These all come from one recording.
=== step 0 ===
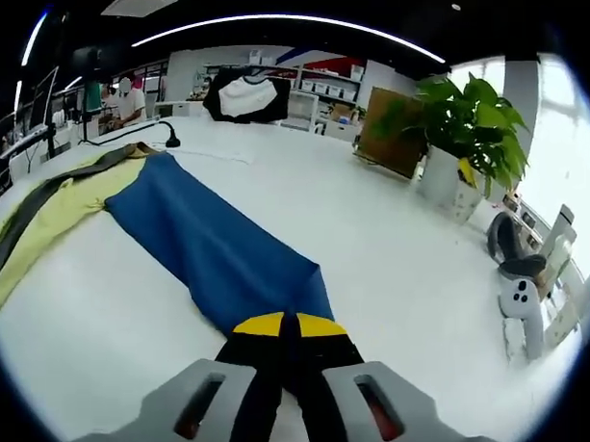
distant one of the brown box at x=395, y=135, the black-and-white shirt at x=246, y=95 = black-and-white shirt
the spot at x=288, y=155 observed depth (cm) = 46
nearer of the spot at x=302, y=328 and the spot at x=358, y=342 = spot at x=302, y=328
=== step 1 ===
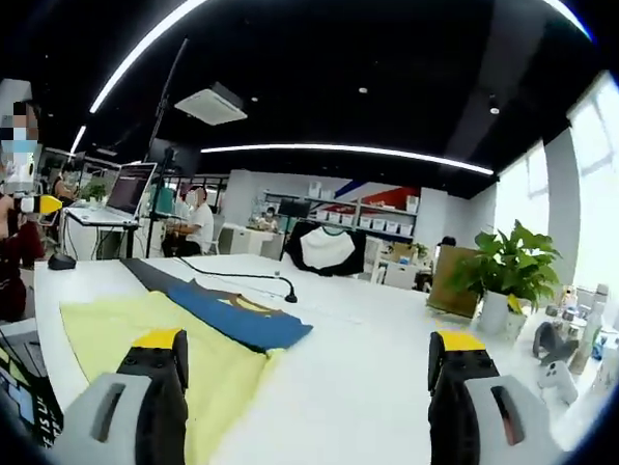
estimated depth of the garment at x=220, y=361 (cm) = 25
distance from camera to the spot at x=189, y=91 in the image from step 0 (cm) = 440
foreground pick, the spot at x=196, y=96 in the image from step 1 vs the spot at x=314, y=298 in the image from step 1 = spot at x=314, y=298 in the image from step 1
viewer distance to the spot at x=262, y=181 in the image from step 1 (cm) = 587
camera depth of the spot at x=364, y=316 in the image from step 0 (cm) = 14
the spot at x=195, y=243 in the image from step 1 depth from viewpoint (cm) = 224
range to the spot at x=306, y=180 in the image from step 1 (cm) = 556
